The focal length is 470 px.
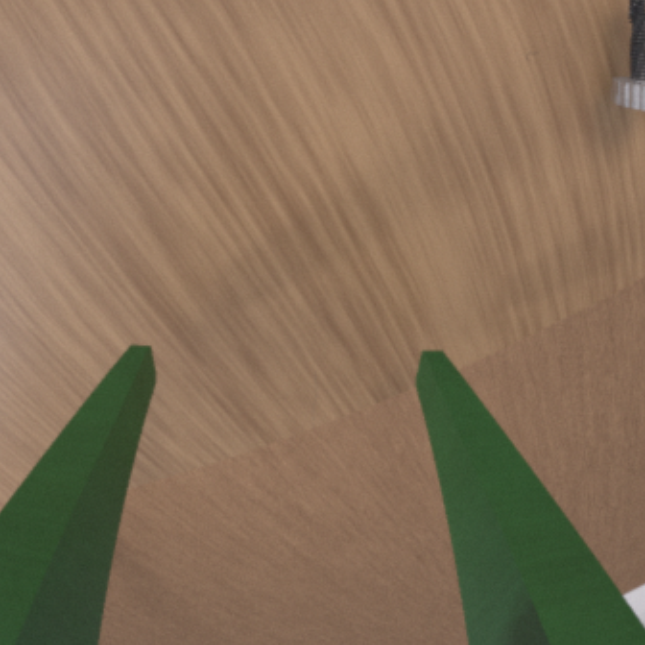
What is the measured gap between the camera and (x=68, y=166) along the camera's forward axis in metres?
0.126

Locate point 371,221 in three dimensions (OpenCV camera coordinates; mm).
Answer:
(16, -32, 146)

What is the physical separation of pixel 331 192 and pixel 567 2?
0.097 meters

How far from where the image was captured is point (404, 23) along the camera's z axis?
110 mm

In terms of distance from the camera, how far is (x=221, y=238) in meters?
0.146

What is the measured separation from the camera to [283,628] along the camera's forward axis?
7.497 ft

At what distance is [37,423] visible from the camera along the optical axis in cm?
19.3

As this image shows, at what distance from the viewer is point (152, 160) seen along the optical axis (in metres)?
0.129

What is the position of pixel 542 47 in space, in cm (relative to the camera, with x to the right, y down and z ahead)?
(6.8, -8.1, 11.4)

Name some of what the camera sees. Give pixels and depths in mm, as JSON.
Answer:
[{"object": "bolt", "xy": [640, 66], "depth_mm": 105}]

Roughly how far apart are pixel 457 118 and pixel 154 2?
0.308 feet

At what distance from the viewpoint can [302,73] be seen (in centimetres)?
11.7

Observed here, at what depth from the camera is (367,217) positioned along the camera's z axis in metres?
0.145
